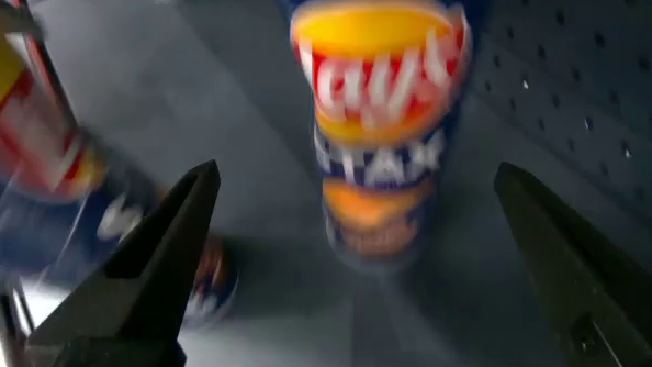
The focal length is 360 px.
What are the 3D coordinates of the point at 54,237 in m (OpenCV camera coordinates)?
(-0.100, 0.020, 0.133)

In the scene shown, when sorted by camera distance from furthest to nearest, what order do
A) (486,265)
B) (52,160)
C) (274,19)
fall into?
(274,19) > (486,265) > (52,160)

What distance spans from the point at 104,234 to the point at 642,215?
1.003ft

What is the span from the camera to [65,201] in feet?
0.437

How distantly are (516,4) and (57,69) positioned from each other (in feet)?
1.310

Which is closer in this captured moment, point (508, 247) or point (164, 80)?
point (508, 247)

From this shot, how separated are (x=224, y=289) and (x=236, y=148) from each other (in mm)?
112

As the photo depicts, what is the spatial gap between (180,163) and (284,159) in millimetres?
80

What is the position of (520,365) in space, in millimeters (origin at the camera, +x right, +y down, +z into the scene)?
(103, 97, 190)

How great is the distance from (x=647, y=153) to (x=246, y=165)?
25.8 centimetres

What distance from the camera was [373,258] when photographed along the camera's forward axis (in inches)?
8.69

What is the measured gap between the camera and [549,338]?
0.196 m

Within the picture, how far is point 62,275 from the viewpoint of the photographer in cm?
13.9

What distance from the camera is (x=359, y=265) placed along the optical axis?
0.727 feet

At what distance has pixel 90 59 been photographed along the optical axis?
351 millimetres

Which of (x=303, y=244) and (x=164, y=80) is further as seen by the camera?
(x=164, y=80)

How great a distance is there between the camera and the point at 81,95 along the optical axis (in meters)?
0.325

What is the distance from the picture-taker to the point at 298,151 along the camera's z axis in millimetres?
271

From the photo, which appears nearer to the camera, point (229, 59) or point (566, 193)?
point (566, 193)

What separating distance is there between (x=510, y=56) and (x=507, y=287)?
0.159 m

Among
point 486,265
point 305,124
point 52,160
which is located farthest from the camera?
point 305,124

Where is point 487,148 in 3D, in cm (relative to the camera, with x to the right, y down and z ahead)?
(11.7, -2.5, 26.1)

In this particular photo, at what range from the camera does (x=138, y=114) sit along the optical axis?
0.306 metres
